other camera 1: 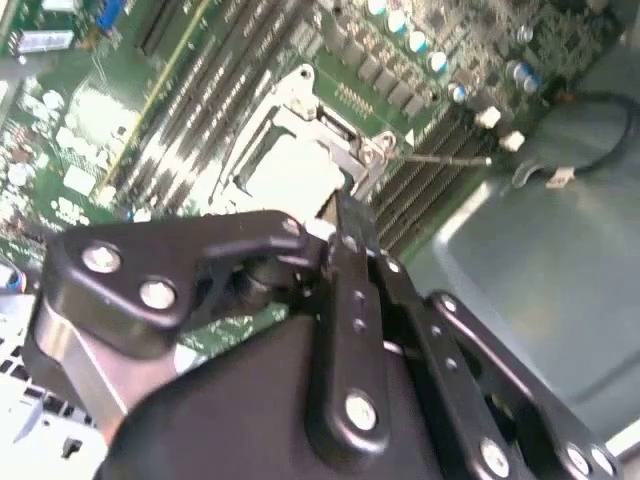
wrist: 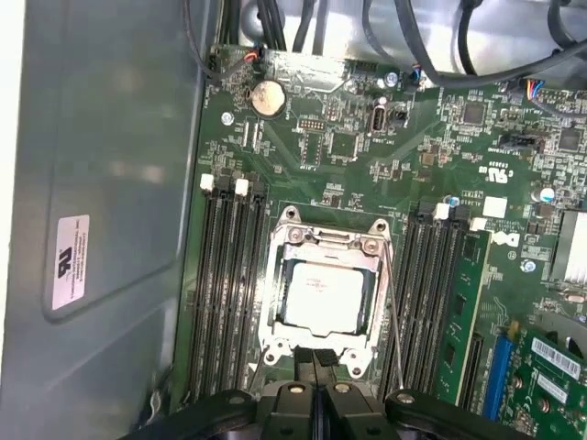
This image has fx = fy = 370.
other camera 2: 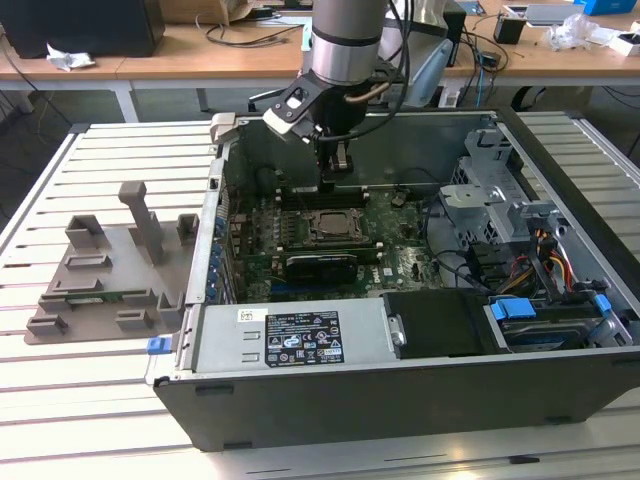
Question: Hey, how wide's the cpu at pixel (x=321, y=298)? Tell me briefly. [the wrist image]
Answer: The cpu at pixel (x=321, y=298) measures 46 mm across.

